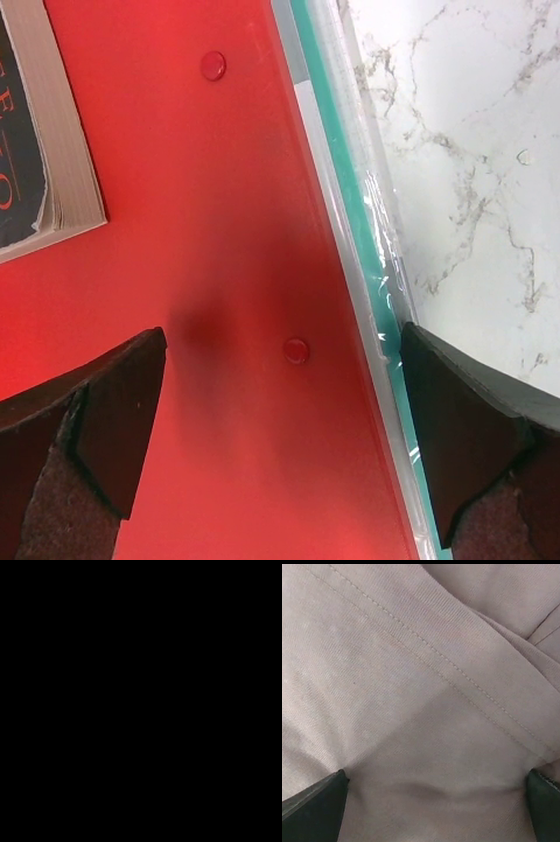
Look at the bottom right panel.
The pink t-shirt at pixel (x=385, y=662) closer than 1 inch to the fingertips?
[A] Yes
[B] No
[B]
